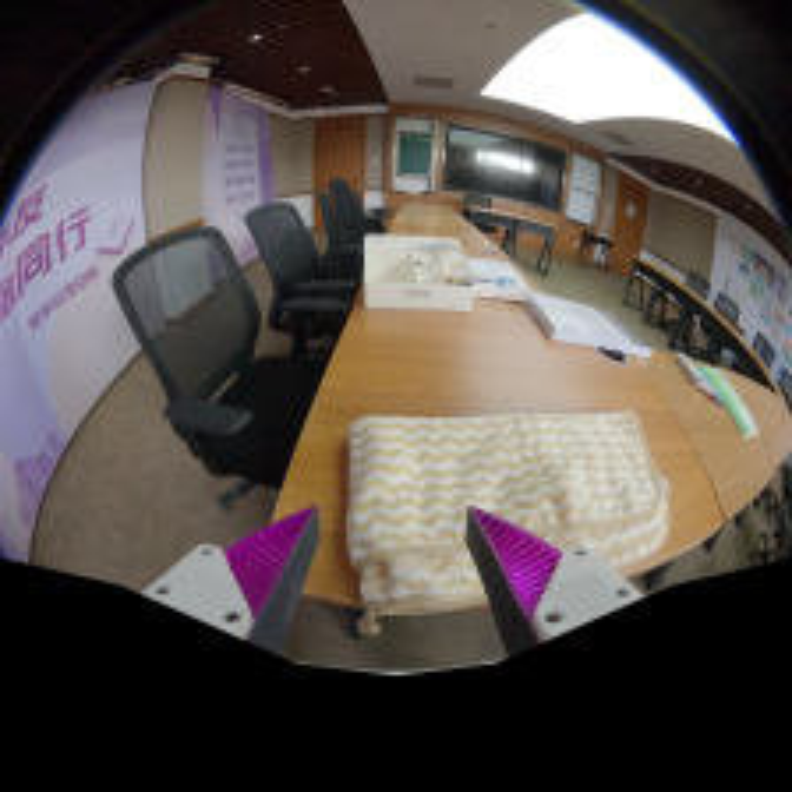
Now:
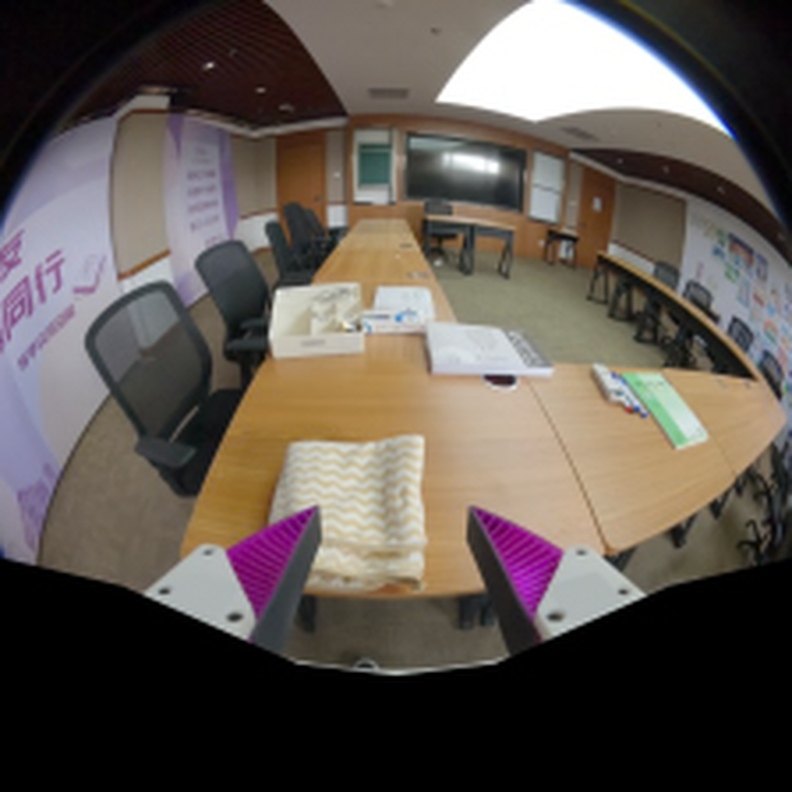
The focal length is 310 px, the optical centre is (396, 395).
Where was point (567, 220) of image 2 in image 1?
[602, 224]
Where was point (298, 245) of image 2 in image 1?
[344, 221]
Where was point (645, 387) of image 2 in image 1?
[715, 379]
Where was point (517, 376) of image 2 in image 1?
[626, 353]
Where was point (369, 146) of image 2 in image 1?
[410, 135]
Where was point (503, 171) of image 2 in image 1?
[538, 171]
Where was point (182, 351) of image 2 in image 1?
[228, 307]
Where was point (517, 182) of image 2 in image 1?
[556, 182]
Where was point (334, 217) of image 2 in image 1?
[370, 203]
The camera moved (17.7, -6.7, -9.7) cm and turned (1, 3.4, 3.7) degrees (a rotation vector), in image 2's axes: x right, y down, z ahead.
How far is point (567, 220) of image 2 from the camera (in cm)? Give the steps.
In image 1: (602, 224)
Lens distortion: too large to triangulate
Depth by eye ~ 490.8 cm
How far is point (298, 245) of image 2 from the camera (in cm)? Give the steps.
In image 1: (344, 221)
Lens distortion: too large to triangulate
Depth by eye ~ 231.0 cm
